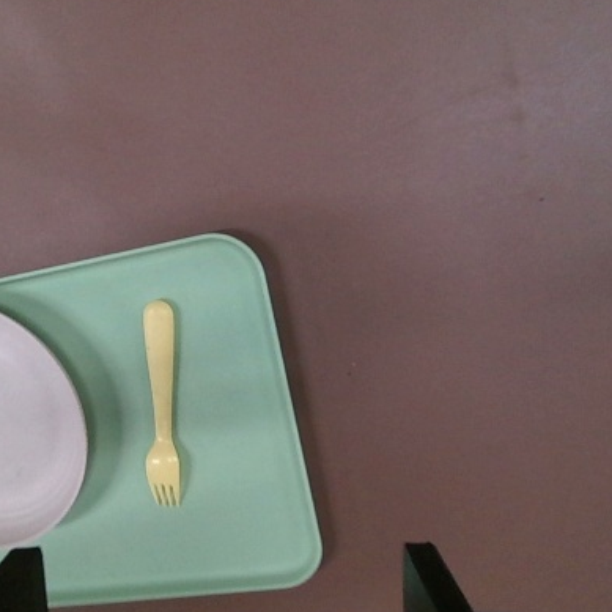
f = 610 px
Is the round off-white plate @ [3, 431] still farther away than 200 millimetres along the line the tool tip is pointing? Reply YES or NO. YES
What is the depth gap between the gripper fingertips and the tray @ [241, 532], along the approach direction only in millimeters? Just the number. 276
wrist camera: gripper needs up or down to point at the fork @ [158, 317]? up
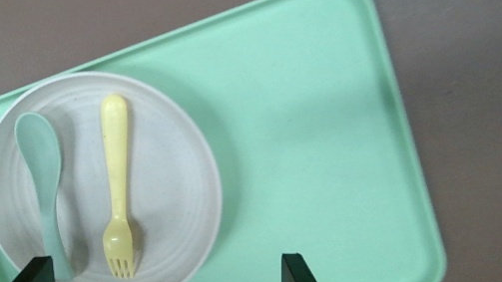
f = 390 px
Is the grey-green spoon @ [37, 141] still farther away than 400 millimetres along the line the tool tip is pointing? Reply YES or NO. NO
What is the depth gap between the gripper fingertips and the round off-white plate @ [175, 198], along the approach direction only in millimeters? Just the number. 156
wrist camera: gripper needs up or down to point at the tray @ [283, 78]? up
